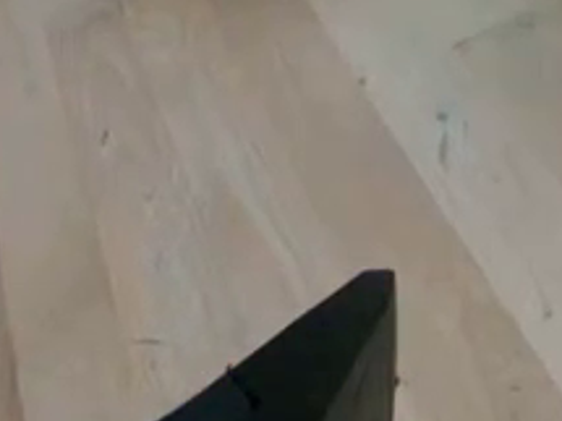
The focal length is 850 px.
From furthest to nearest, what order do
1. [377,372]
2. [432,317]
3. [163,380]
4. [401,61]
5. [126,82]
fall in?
1. [126,82]
2. [401,61]
3. [163,380]
4. [432,317]
5. [377,372]

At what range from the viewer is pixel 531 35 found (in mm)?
388

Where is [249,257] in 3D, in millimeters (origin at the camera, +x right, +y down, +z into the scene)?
(-12, 20, 372)

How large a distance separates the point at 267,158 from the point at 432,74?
0.087 m

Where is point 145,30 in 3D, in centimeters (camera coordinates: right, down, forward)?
(-7.5, -10.3, 49.6)

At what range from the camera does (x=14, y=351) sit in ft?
1.277

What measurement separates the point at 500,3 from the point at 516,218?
13.1 centimetres

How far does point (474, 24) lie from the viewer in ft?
1.333

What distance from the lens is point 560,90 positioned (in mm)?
363

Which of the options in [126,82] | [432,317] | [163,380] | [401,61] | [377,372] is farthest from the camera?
[126,82]

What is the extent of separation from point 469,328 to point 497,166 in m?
0.076

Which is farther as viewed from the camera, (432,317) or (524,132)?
(524,132)

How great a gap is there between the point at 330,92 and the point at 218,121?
5.8cm

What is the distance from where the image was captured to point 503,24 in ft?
1.311

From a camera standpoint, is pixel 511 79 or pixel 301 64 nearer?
pixel 511 79

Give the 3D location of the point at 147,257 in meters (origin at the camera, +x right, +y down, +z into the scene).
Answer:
(-0.057, 0.020, 0.393)

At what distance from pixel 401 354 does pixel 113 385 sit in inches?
4.67

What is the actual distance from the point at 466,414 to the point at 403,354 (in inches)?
1.36

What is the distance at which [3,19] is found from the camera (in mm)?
552

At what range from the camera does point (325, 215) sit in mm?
370

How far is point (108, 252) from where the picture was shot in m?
0.403

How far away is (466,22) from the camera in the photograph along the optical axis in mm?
408

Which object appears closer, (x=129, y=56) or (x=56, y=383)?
(x=56, y=383)
